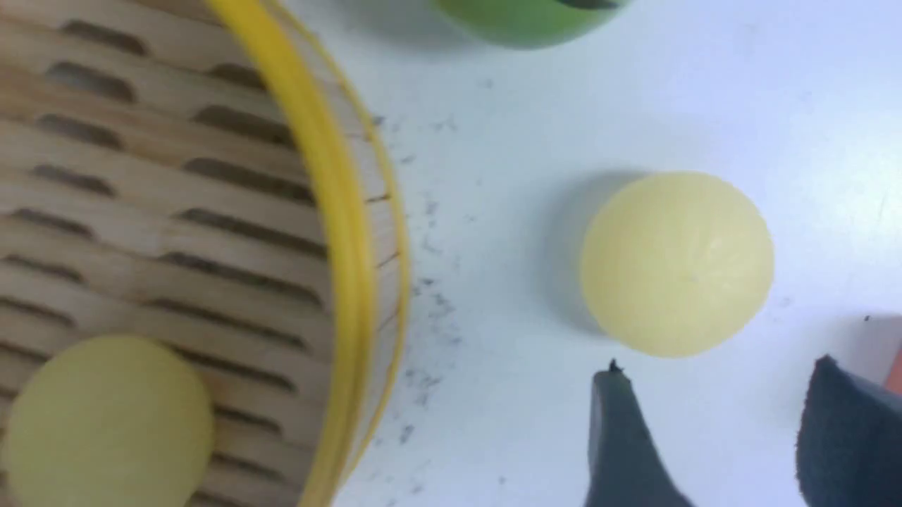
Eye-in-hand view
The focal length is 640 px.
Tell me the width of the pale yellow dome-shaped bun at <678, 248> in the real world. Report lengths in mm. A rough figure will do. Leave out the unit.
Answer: 52
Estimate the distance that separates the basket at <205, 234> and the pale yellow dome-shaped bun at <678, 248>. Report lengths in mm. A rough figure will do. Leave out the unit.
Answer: 137
